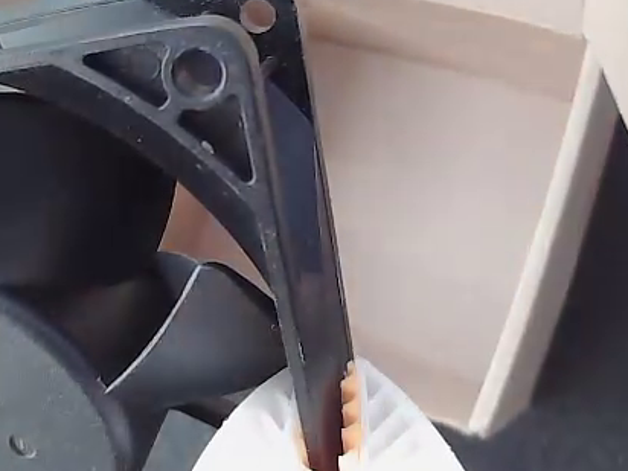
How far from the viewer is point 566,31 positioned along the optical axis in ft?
0.784

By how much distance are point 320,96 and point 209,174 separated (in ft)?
0.867

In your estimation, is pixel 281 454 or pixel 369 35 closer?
pixel 281 454

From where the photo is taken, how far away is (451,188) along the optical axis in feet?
1.109

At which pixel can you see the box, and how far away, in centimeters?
(432,212), 34.1 centimeters

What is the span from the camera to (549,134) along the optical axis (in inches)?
12.73

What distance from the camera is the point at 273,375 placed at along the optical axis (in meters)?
0.137

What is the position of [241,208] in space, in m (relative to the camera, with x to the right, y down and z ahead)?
(-0.009, -0.004, 0.109)

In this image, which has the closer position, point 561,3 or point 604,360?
point 561,3

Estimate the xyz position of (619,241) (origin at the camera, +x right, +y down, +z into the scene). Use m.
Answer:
(0.119, 0.002, 0.310)

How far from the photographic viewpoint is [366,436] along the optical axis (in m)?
0.123

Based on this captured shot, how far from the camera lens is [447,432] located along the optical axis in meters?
0.331

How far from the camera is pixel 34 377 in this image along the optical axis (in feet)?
0.401

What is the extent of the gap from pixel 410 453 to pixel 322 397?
0.052ft

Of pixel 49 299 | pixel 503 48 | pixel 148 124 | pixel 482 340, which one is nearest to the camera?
pixel 148 124

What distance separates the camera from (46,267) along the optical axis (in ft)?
0.415

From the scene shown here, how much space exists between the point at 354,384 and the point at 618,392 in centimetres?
20.8

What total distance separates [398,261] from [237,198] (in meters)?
0.241
